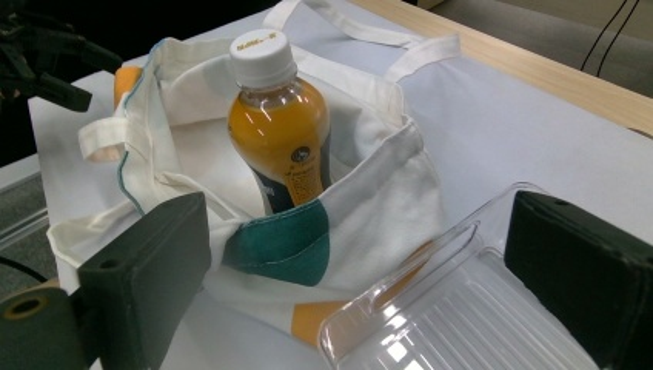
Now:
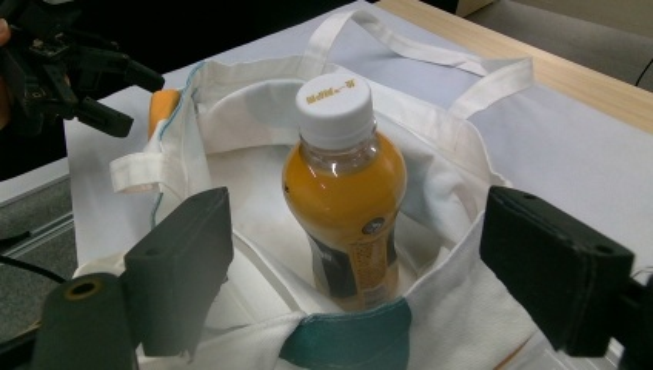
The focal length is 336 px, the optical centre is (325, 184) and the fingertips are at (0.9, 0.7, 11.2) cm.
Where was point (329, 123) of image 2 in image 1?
[255, 64]
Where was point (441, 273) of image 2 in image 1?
[350, 182]
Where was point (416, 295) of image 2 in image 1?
[329, 198]
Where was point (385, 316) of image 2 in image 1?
[305, 214]
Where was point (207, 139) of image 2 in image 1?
[170, 112]
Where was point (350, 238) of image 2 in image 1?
[284, 167]
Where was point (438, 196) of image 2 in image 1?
[365, 141]
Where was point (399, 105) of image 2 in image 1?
[345, 77]
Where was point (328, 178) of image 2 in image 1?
[260, 114]
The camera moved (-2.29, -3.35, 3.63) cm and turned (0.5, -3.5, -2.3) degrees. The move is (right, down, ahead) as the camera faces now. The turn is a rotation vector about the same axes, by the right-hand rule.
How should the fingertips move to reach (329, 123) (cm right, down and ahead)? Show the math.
In image 1: (255, 64)
Lens distortion: small
With the camera's turn undone = (255, 64) rotated by (-0.5, 3.5, 2.3) degrees = (281, 66)
Disparity in y = 66 - 123 = -57 px
Pixels from centre = 66 - 184 = -118 px
Depth = (focal length · move down - pixels from centre · move ahead) / disparity = (336 · (-3.35) - (-118) · 3.63) / (-57) = (-1125.6 - (-428.34)) / (-57) = -697.26 / (-57) = 12.2 cm
Right of the camera = (x - centre x) · depth / focal length = (329 - 325) · 12.2 / 336 = 0.1 cm
Down from the camera = (y - centre y) · depth / focal length = (123 - 184) · 12.2 / 336 = -2.2 cm
From the fingertips = (right, down, depth) - fingertips = (0.1, -2.2, 12.2) - (0.9, 0.7, 11.2) = (-0.8, -2.9, 1.0) cm
Between the fingers? no
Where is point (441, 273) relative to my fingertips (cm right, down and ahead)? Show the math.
In image 1: (350, 182)
Lens distortion: small
With the camera's turn undone = (350, 182) rotated by (-0.5, 3.5, 2.3) degrees = (371, 186)
Disparity in y = 186 - 273 = -87 px
Pixels from centre = 186 - 184 = 2 px
Depth = (focal length · move down - pixels from centre · move ahead) / disparity = (336 · (-3.35) - 2 · 3.63) / (-87) = (-1125.6 - 7.26) / (-87) = -1132.86 / (-87) = 13.0 cm
Right of the camera = (x - centre x) · depth / focal length = (441 - 325) · 13.0 / 336 = 4.5 cm
Down from the camera = (y - centre y) · depth / focal length = (273 - 184) · 13.0 / 336 = 3.4 cm
From the fingertips = (right, down, depth) - fingertips = (4.5, 3.4, 13.0) - (0.9, 0.7, 11.2) = (3.6, 2.7, 1.8) cm
Between the fingers? no
